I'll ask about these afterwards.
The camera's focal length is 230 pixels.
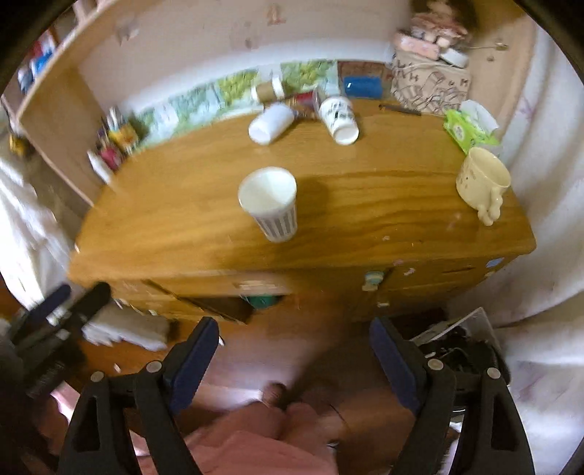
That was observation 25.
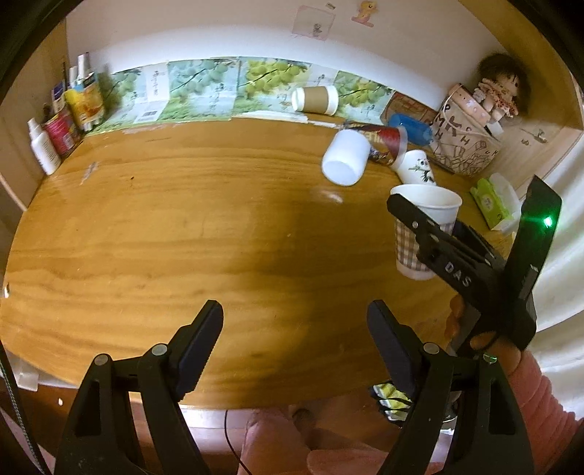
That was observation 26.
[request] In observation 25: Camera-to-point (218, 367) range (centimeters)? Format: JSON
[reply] {"answer_cm": 92.5}
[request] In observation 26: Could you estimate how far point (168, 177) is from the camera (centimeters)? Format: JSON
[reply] {"answer_cm": 27.0}
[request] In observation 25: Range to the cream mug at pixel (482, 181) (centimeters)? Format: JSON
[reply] {"answer_cm": 23.9}
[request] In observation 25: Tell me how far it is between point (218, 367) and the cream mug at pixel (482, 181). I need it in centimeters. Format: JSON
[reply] {"answer_cm": 113.1}
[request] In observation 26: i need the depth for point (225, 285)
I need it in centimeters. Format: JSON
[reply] {"answer_cm": 22.4}
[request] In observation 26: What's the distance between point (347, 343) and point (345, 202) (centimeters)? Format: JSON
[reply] {"answer_cm": 19.4}
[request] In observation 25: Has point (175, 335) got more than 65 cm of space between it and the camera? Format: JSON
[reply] {"answer": true}
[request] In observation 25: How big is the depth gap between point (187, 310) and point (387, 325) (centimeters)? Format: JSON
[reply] {"answer_cm": 57.9}
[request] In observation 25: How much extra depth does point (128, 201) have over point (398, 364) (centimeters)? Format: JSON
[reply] {"answer_cm": 35.6}
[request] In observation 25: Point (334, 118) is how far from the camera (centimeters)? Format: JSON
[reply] {"answer_cm": 35.5}
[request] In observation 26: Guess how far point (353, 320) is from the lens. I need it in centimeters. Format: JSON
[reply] {"answer_cm": 23.7}
